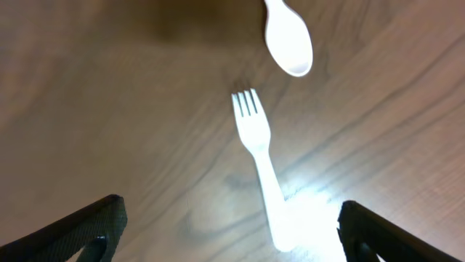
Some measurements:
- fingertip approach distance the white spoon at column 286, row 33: 12.5 cm
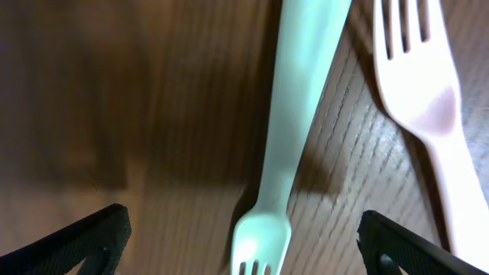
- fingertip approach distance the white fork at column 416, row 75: 2.0 cm
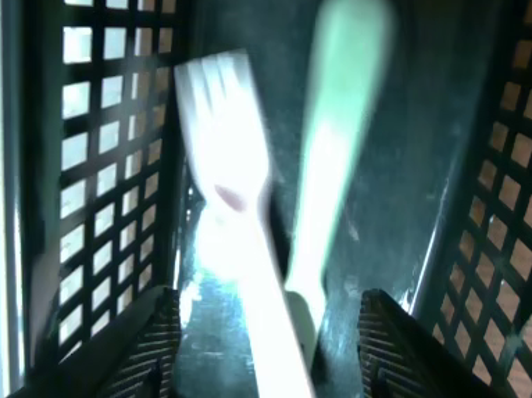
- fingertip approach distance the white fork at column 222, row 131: 7.6 cm
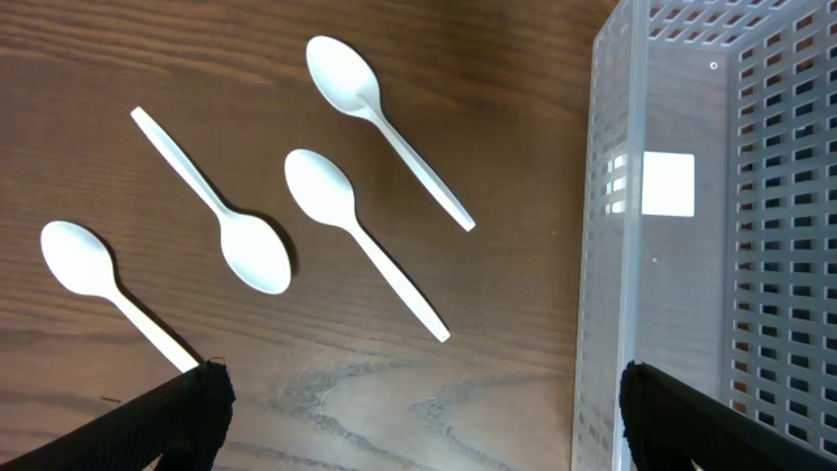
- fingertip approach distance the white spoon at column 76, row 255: 18.2 cm
